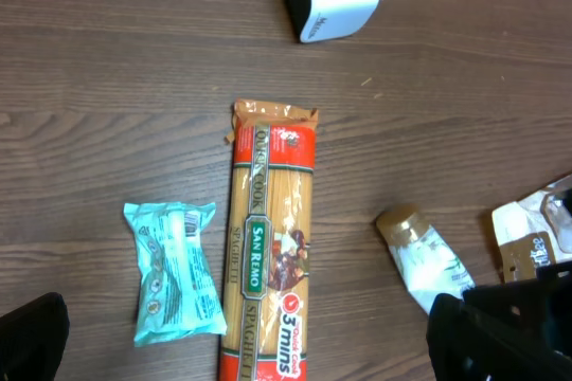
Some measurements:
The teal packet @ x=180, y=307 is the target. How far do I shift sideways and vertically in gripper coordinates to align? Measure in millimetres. left 54 mm and down 155 mm
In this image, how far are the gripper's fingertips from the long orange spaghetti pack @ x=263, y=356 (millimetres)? ~244 mm
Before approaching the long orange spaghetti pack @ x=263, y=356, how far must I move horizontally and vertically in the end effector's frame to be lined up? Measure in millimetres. right 20 mm and down 197 mm
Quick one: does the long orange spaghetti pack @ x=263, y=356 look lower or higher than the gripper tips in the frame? lower
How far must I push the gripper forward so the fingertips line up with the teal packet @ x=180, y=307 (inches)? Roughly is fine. ~6 in
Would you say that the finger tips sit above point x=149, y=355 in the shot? yes
